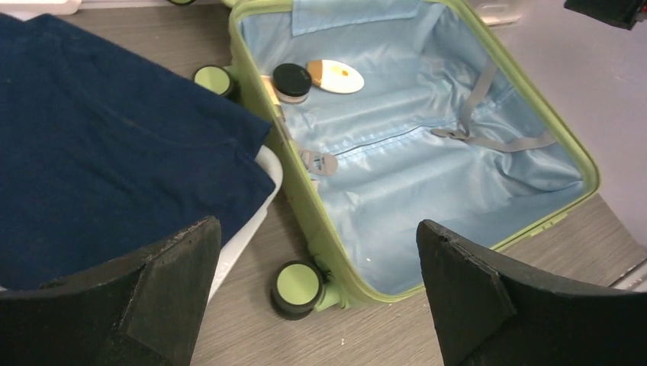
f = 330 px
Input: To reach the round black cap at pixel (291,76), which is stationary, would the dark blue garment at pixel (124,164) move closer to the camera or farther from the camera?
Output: farther
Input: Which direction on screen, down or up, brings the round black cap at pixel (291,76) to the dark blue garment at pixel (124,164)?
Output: down
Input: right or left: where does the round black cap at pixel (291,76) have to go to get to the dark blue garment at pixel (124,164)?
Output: left
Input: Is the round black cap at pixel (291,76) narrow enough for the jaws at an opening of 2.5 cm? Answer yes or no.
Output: no
